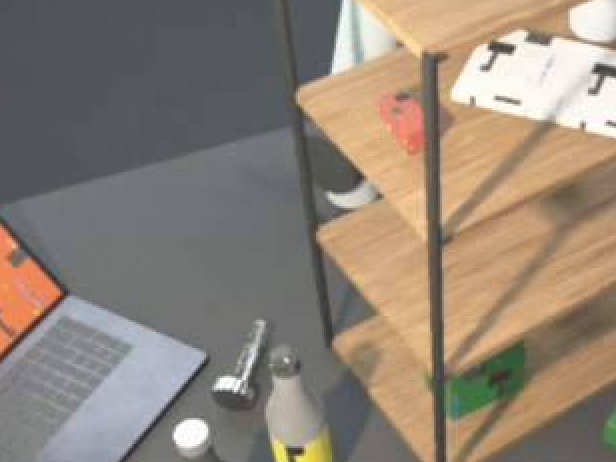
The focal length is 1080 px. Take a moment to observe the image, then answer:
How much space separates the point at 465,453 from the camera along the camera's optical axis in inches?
48.46

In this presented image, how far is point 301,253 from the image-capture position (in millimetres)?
1499

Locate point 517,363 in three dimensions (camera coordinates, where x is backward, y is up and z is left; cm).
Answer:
(-124.1, -15.5, -24.3)

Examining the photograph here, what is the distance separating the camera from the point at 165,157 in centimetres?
286.4

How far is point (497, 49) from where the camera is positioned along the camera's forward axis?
1.097 metres

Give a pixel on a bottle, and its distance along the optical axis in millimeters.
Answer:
[299,431], 1125 millimeters

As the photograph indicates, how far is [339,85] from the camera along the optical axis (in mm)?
1092

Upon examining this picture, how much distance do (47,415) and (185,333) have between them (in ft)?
0.626

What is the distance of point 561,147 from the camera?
39.28 inches

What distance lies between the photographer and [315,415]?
1.128 m

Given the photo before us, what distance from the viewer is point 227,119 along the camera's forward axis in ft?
9.677

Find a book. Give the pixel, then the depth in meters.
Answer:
(557,83), 1.050 meters

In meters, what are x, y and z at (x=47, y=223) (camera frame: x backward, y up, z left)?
(-1.589, 0.010, 0.355)
